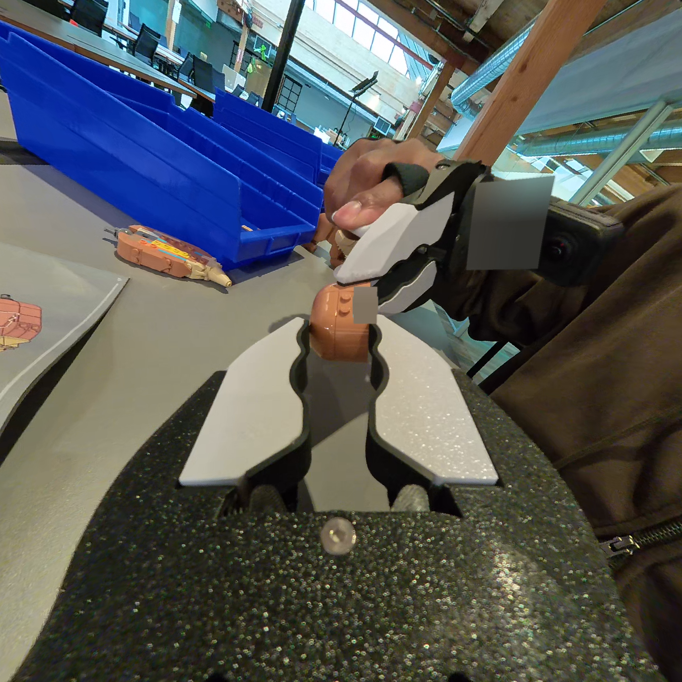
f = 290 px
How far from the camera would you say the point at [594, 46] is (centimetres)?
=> 306.3 centimetres
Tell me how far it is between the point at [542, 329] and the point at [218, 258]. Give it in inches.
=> 15.2 inches
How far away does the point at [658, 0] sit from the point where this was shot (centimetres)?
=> 249.4 centimetres
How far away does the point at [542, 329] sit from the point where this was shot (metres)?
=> 0.352 metres
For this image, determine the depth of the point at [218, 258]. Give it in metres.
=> 0.296 metres
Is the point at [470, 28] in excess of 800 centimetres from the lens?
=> no
